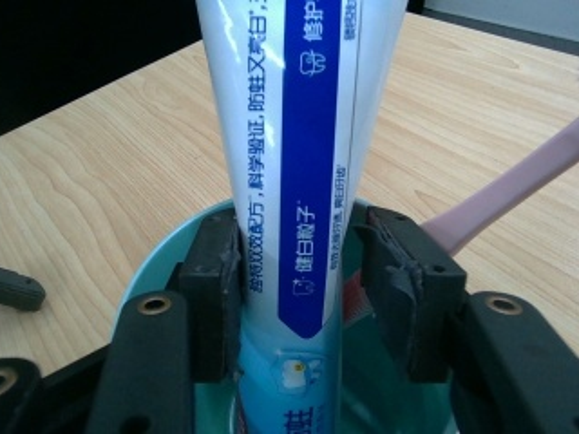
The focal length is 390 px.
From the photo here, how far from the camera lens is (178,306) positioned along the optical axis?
0.065 meters

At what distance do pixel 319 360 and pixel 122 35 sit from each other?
62.9 cm

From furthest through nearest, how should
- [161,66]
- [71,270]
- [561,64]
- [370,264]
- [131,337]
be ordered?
[161,66]
[561,64]
[71,270]
[370,264]
[131,337]

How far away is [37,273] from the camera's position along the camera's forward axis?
243 millimetres

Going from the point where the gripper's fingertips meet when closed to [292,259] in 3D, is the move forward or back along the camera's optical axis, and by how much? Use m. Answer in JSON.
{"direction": "back", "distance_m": 0.033}

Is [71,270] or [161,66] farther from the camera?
[161,66]

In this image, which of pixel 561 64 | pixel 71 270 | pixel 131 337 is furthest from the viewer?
pixel 561 64

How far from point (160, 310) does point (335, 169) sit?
40 mm

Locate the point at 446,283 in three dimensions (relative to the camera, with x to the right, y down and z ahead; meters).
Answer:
(0.027, 0.011, 0.069)

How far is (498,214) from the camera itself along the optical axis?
82 mm

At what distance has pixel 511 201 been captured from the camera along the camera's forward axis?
0.261 ft

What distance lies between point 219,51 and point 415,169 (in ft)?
0.722

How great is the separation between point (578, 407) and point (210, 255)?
0.058 metres

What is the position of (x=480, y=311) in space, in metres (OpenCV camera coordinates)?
(0.031, 0.015, 0.066)

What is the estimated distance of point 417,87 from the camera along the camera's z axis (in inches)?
13.00

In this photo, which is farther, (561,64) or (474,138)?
(561,64)

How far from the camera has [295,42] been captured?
0.068 m

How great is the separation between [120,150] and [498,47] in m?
0.342

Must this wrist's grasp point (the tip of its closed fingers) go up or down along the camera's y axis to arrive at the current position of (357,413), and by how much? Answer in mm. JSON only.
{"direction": "down", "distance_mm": 76}

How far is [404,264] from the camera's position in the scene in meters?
0.076

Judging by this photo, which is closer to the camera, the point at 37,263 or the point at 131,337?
the point at 131,337

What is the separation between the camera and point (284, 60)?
0.225ft

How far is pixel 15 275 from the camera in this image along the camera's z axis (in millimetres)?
208

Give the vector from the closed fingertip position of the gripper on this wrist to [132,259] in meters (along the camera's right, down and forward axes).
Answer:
(-0.101, 0.020, 0.130)

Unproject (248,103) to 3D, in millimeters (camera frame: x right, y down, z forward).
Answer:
(-8, -21, 72)

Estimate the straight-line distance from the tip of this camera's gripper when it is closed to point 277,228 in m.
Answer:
0.035

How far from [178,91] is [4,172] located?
0.168 m
